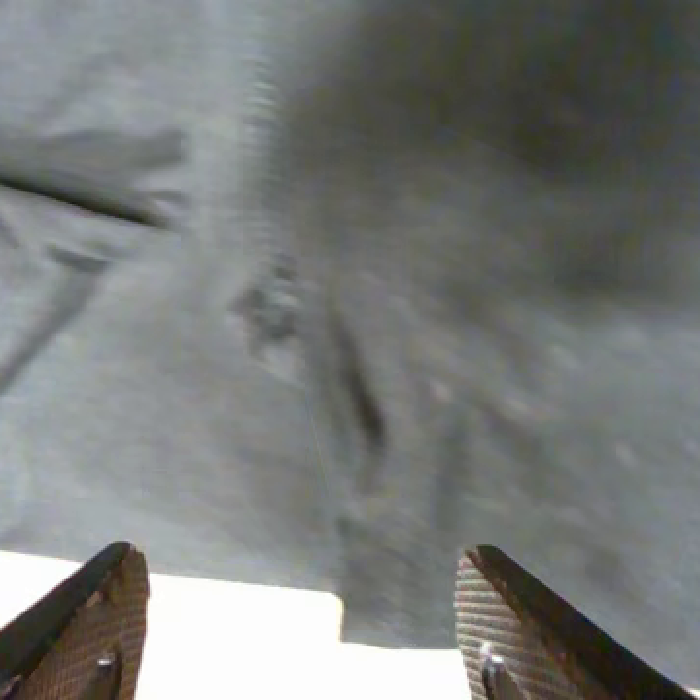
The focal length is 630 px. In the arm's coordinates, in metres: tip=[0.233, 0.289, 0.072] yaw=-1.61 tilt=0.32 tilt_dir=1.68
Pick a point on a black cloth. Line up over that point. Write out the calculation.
Black cloth: at (308, 292)
Spot straight below the gripper: (400, 345)
Gap right in the picture: about -0.025 m
Gap up in the picture: about 0.011 m
Picture right, in the arm's axes = (cos(yaw), sin(yaw)) = (cos(-1.61), sin(-1.61)) = (-0.039, -0.999)
Picture up, in the arm's axes = (-sin(yaw), cos(yaw)) = (0.999, -0.039)
Move = gap right * picture right + gap up * picture up = -0.025 * (-0.039, -0.999) + 0.011 * (0.999, -0.039) = (0.012, 0.025) m
New position = tip + move = (0.233, 0.289) + (0.012, 0.025) = (0.245, 0.314) m
Length of the move = sqrt(0.012^2 + 0.025^2) = 0.028 m
Lined up before moving (within 0.02 m)? 0.028 >= 0.02, so no
